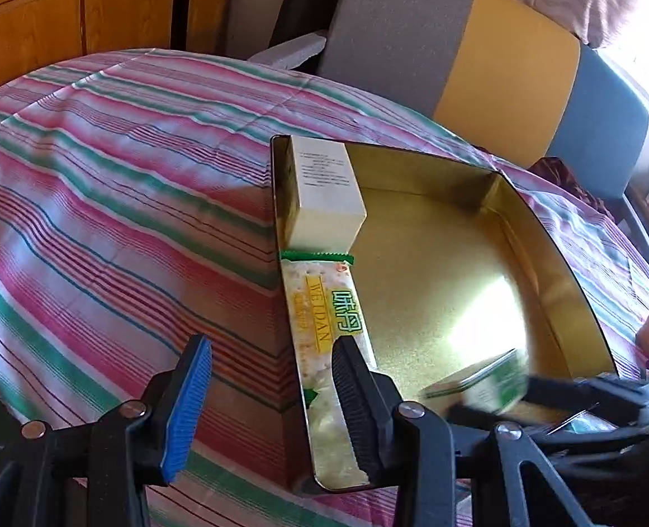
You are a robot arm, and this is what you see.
Next, the distance between the cracker packet at (329, 326) and the point at (221, 400). Measure in millimetres. Answer: about 78mm
How far is the point at (241, 109) from the point at (256, 374) (millimetres)? Answer: about 351mm
The point at (221, 400) vs the point at (387, 301): is the first one farther from the camera? Answer yes or no. Answer: no
distance from camera to the point at (241, 109) (millimetres)? Answer: about 411mm
Depth of the point at (203, 330) from the viewer (millimetres)? Answer: about 207mm
